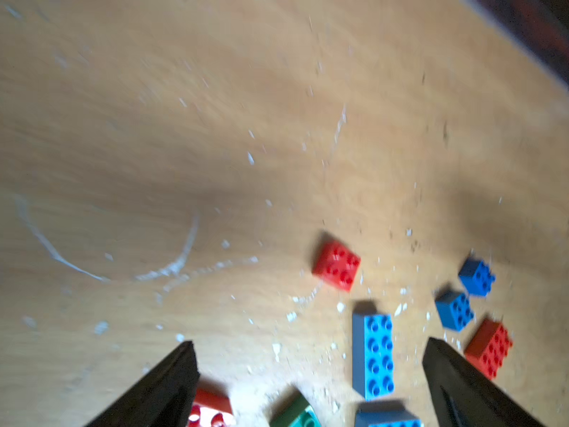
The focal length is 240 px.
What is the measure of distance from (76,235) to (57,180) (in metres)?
0.04

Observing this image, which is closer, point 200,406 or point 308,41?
point 200,406

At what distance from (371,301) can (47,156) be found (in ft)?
0.91

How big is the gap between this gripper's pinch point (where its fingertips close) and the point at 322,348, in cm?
13.8

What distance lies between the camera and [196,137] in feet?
0.66

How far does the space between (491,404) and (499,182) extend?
421mm

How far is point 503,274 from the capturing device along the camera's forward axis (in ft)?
1.06

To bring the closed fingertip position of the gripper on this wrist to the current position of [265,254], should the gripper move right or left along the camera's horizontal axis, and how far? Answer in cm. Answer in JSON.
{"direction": "left", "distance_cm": 2.5}

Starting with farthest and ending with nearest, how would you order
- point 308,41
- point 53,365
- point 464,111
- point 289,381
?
point 464,111 > point 308,41 > point 289,381 > point 53,365

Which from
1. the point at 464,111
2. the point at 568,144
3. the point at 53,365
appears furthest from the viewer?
the point at 568,144

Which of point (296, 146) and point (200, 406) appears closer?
point (200, 406)

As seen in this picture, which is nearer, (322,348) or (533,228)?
(322,348)

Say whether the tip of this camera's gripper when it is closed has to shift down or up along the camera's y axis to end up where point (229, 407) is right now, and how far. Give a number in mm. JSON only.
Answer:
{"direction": "down", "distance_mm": 80}

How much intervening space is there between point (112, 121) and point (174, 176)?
0.05 metres

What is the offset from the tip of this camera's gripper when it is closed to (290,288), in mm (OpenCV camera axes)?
(-3, 11, 116)

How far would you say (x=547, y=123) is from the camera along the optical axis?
1.492 ft

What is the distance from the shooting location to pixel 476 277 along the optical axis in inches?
10.79

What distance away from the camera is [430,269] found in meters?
0.27

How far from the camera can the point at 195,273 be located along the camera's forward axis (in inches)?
7.35

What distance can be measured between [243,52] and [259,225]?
0.491 ft

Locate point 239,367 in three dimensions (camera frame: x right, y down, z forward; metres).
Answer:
(-0.034, 0.112, 0.188)

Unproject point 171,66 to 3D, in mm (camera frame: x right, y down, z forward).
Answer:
(-88, -110, 201)

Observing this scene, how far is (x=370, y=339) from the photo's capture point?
0.692 feet

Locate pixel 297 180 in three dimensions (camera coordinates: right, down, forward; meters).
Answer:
(0.013, -0.028, 0.226)

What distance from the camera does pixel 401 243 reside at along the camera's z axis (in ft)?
0.86

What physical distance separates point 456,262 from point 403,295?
0.10 m

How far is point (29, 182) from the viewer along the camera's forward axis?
0.533 feet
